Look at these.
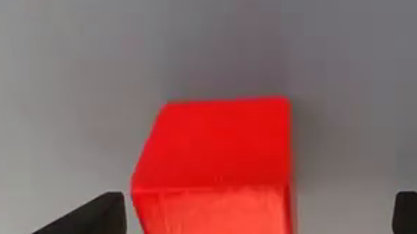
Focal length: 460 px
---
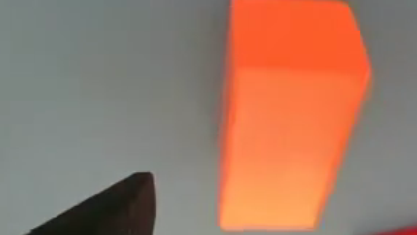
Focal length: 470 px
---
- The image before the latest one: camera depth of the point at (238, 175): 8.4 cm
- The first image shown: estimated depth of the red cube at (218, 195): 8.3 cm
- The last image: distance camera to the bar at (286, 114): 10.4 cm
